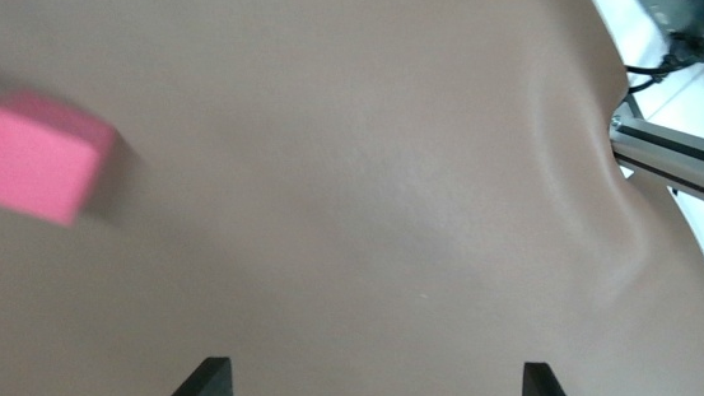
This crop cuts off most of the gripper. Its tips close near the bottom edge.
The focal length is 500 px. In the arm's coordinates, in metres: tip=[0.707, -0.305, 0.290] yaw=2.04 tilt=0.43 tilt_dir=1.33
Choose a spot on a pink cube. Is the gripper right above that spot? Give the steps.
Pink cube: pixel (52, 145)
Spot straight below the gripper: (284, 163)
Error right in the image ≈ -0.148 m
Error up in the image ≈ 0.044 m
Image right, in the arm's axes = (cos(yaw), sin(yaw)) = (cos(2.04), sin(2.04)) = (-0.452, 0.892)
Image up, in the arm's axes = (-sin(yaw), cos(yaw)) = (-0.892, -0.452)
Move = error right × image right + error up × image up = -0.148 × (-0.452, 0.892) + 0.044 × (-0.892, -0.452) = (0.028, -0.152) m
Target = tip + move = (0.707, -0.305) + (0.028, -0.152) = (0.735, -0.457) m
Length of the move = √(0.028² + (-0.152)²) = 0.155 m
Lined up (within 0.02 m)? 0.155 ≥ 0.02, so no
